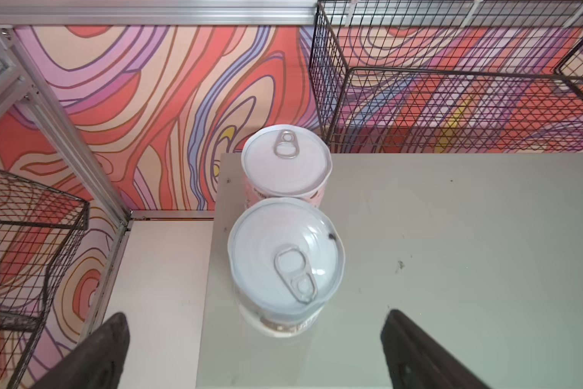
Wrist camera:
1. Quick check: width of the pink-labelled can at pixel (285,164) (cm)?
7.4
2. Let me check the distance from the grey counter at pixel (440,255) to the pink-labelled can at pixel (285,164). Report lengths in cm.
16.1
